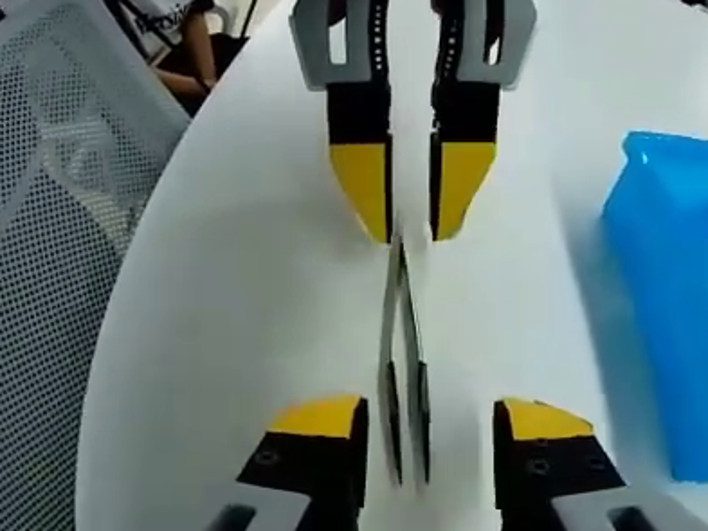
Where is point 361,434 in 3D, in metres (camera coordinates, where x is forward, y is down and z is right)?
(0.101, 0.048, 0.000)

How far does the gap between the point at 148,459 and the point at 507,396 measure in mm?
157

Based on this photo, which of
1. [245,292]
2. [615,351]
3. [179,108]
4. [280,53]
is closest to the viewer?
[615,351]

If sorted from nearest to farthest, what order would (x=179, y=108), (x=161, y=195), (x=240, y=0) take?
(x=161, y=195) < (x=179, y=108) < (x=240, y=0)

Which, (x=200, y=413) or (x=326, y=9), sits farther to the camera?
(x=200, y=413)

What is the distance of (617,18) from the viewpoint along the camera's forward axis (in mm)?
338

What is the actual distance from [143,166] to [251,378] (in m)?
0.19

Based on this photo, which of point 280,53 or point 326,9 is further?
point 280,53

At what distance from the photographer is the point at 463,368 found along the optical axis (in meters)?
0.15

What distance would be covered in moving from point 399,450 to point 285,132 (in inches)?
7.73

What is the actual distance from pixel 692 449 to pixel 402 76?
0.29 metres

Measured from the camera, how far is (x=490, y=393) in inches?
5.48

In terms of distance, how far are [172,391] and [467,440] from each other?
12.7 cm

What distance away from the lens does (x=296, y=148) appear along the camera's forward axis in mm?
226

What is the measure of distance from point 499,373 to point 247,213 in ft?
0.49

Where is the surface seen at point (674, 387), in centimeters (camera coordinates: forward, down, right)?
(11.0, 5.6, 12.6)

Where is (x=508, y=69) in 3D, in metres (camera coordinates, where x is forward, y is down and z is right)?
(0.108, -0.066, 0.050)

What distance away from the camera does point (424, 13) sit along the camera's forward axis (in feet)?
1.09

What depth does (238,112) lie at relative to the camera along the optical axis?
0.26 m

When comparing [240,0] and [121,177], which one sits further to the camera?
[240,0]

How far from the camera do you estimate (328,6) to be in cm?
10.5

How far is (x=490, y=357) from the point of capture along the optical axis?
14.7 centimetres

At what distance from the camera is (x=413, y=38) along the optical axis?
29.7cm
